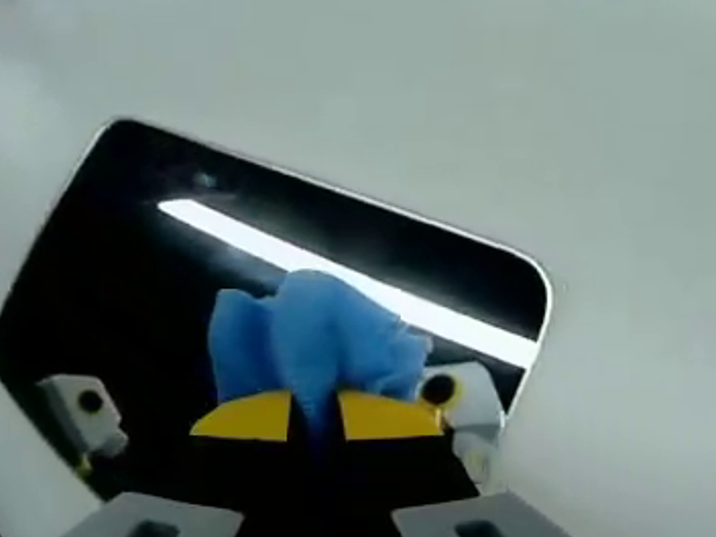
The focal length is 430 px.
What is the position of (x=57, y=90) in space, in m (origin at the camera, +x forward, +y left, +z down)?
(0.234, 0.215, -0.123)

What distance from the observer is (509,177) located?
15.8 cm

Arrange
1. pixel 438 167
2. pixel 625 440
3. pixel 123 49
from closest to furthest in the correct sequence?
pixel 625 440 → pixel 438 167 → pixel 123 49

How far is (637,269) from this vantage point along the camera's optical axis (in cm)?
13.8

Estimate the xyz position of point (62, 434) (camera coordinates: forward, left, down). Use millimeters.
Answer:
(152, 129, 83)

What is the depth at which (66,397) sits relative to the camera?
0.158 meters

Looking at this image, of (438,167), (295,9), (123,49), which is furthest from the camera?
(123,49)

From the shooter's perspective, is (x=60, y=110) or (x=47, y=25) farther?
(x=47, y=25)

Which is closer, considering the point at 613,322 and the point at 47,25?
the point at 613,322

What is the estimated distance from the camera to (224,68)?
0.664ft

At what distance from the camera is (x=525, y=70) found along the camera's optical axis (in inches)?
6.67

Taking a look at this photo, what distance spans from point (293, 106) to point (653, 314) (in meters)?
0.177

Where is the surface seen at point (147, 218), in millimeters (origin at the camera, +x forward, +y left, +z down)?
(176, 94, -21)

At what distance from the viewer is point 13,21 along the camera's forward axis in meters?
0.309

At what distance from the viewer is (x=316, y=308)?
11.7 cm

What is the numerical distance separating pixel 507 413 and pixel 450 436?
0.020 meters

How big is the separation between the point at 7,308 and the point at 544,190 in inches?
10.69

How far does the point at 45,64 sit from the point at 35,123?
0.235ft

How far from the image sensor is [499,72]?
0.172m

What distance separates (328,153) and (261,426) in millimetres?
118

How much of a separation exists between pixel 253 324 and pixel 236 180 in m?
0.078

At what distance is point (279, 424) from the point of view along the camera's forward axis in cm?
9.5

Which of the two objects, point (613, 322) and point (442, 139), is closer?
point (613, 322)
